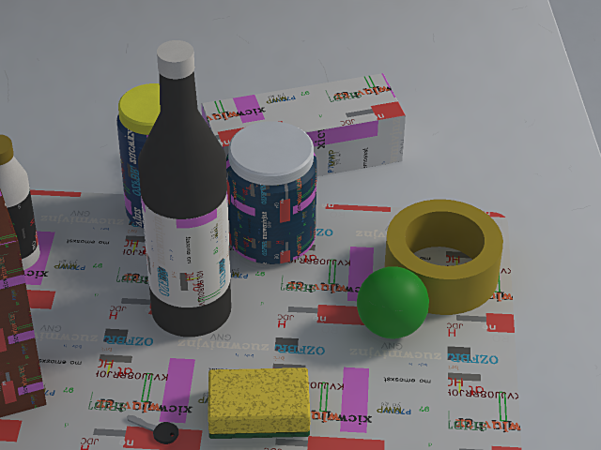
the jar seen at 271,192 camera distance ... 1.4 m
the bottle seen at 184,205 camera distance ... 1.2 m
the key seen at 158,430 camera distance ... 1.3 m
